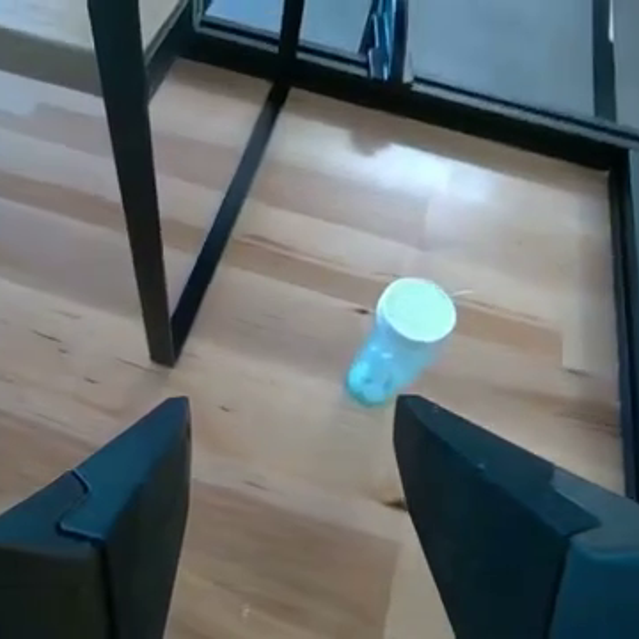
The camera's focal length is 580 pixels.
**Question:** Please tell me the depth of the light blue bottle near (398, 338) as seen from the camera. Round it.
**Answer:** 20 cm

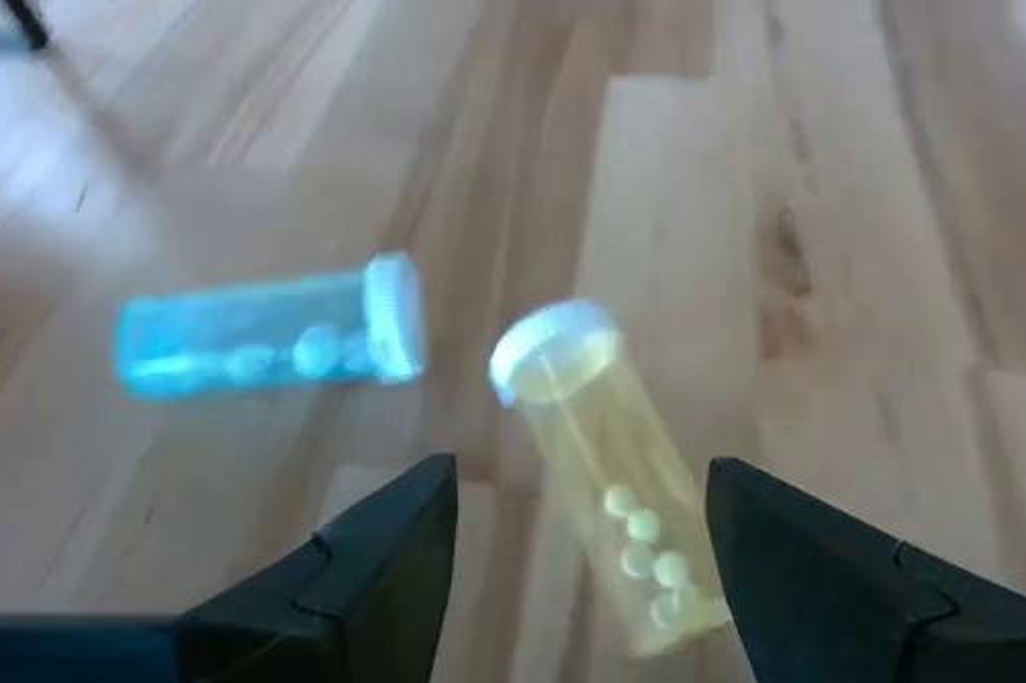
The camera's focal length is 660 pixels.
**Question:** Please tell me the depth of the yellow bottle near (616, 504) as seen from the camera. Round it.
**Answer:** 13 cm

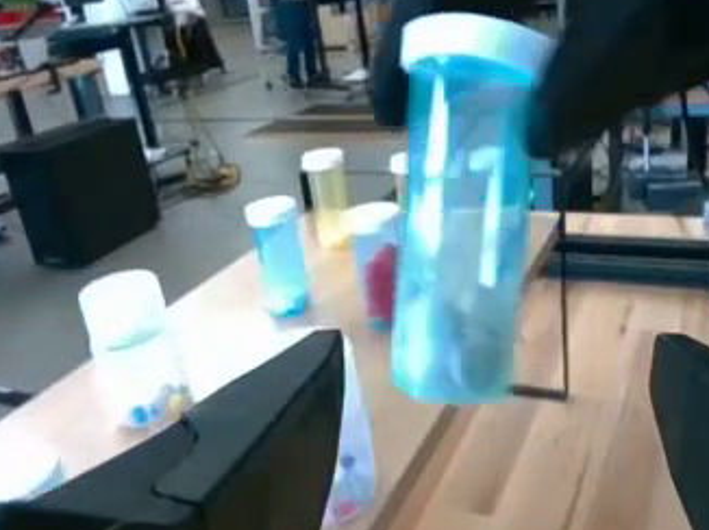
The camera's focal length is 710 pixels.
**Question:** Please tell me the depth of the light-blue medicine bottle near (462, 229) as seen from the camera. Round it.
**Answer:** 12 cm

